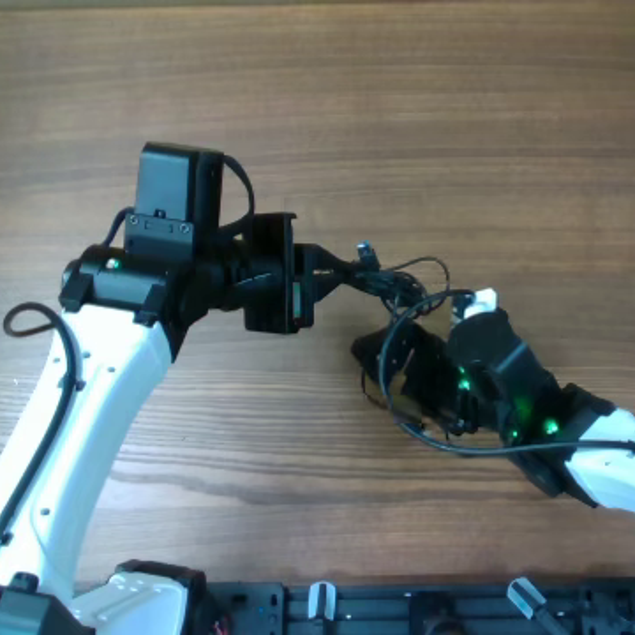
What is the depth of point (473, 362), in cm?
64.8
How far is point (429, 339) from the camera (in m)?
0.757
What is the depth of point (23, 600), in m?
0.397
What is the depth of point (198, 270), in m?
0.569
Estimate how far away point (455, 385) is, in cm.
74.2
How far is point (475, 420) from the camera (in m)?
0.733
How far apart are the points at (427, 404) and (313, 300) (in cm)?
16.1
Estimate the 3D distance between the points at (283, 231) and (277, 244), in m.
0.013
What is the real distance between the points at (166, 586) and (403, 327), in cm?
30.3
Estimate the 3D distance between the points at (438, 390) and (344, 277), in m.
0.139
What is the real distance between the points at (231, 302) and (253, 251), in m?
0.045
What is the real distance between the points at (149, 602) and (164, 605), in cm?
3.1
